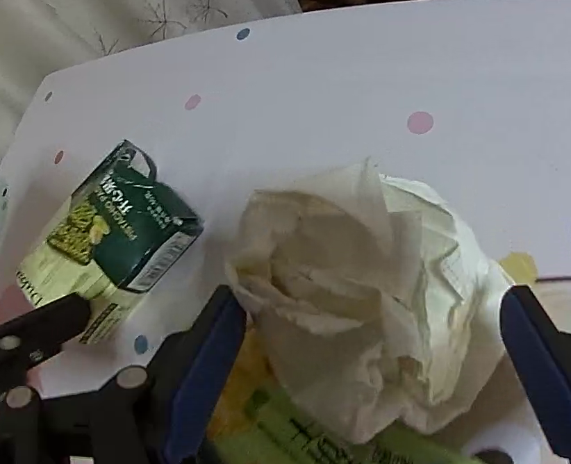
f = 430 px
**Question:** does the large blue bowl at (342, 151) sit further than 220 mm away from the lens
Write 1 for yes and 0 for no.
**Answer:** no large blue bowl in view

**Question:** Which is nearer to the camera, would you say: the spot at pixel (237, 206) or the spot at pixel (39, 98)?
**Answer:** spot at pixel (237, 206)

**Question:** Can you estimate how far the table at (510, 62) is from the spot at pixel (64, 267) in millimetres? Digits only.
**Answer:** 243

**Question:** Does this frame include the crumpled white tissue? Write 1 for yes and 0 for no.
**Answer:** 1

